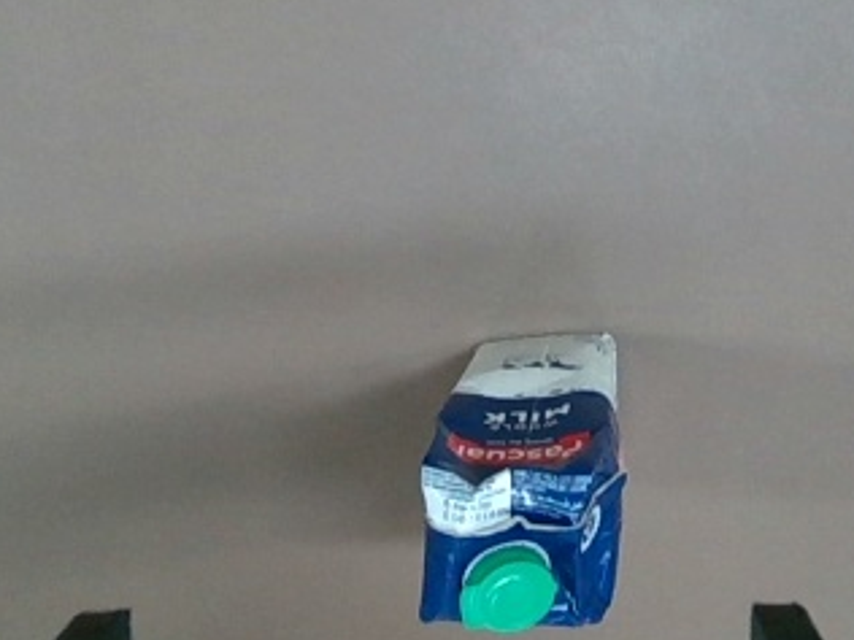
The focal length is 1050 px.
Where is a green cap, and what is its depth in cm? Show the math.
Location: (509, 590)
Endpoints: (463, 588), (555, 588)
Size in pixels = 555 - 463 = 92 px
Physical size ≈ 3.3 cm
Distance = focal length × physical size / size in pixels = 1050 × 3.3 / 92 = 37.7 cm
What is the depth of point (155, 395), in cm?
57.0
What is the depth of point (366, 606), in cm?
58.5
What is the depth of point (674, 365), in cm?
56.7
